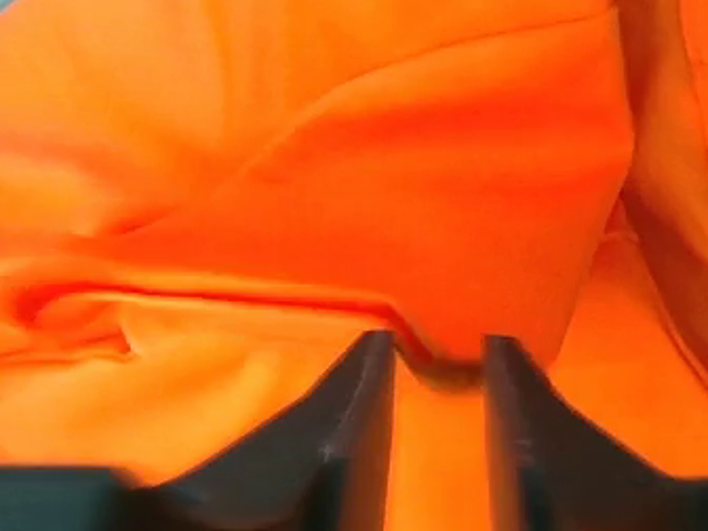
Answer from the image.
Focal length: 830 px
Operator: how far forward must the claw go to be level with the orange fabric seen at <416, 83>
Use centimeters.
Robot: Looks like 9.4 cm.
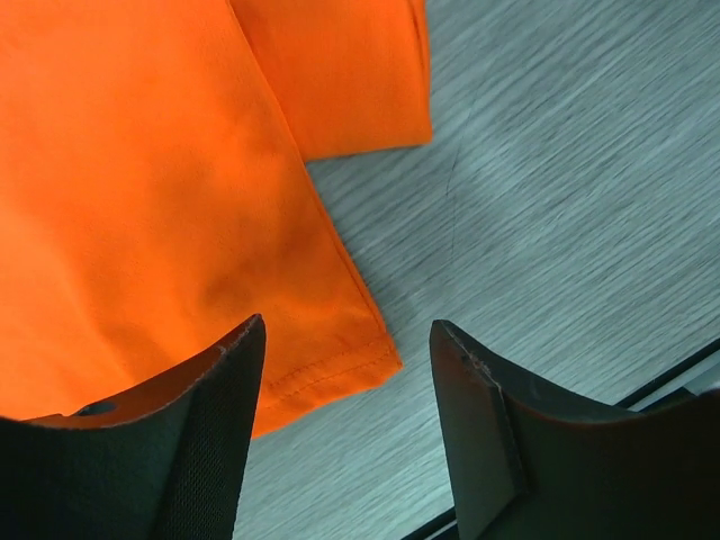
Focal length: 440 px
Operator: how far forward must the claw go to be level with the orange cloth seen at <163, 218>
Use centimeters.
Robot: Looks like 2.8 cm.
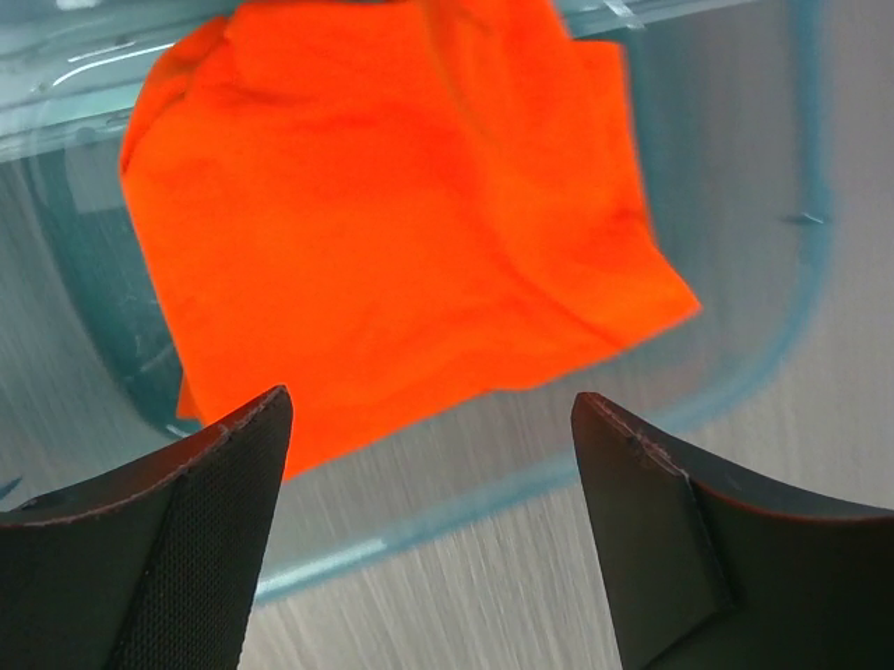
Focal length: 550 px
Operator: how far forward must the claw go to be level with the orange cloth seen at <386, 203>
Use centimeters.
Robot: Looks like 12.1 cm.
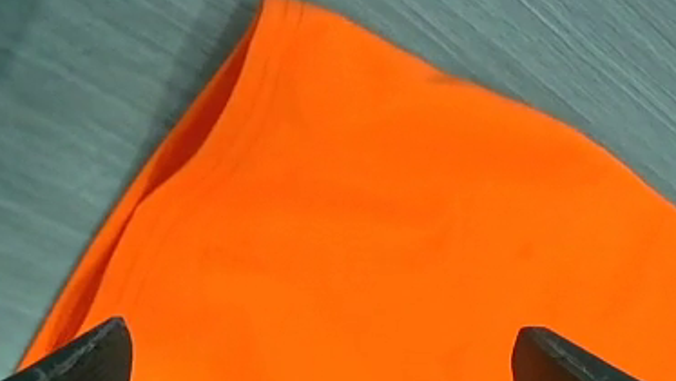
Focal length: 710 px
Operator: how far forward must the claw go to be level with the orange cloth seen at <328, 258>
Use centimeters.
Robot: Looks like 10.4 cm.
